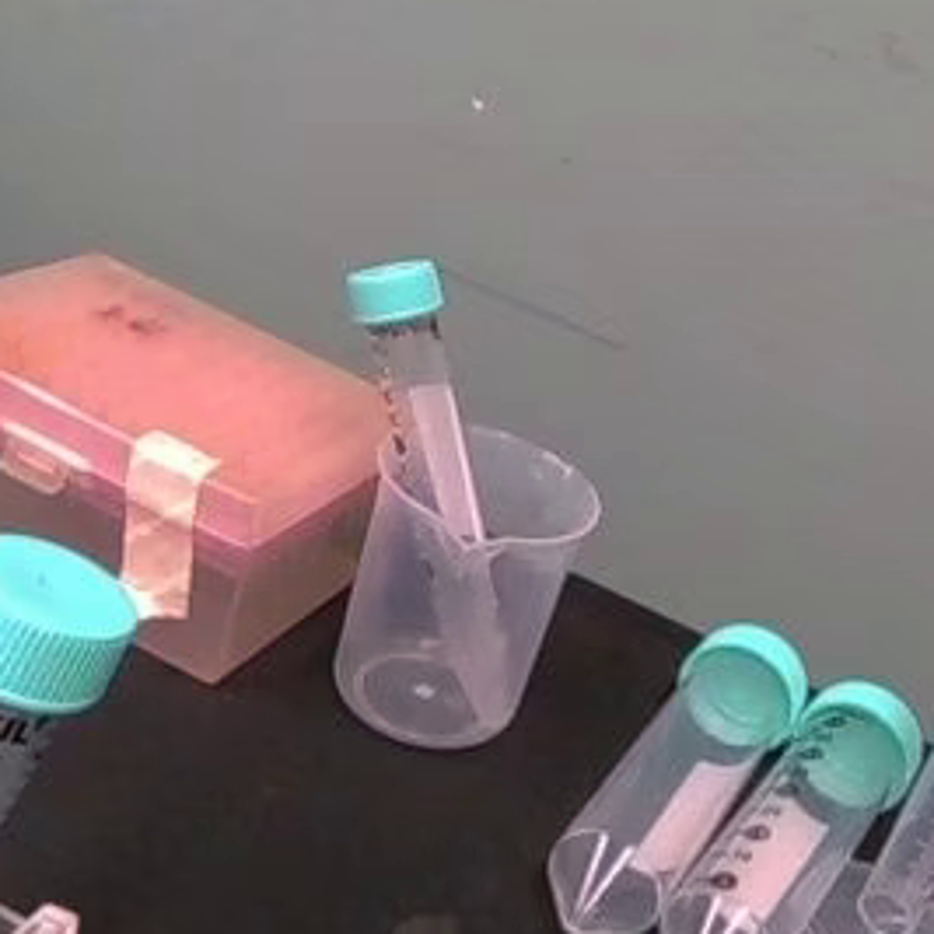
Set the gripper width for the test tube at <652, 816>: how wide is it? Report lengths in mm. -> ~31mm
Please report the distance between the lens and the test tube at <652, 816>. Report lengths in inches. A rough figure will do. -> ~14in
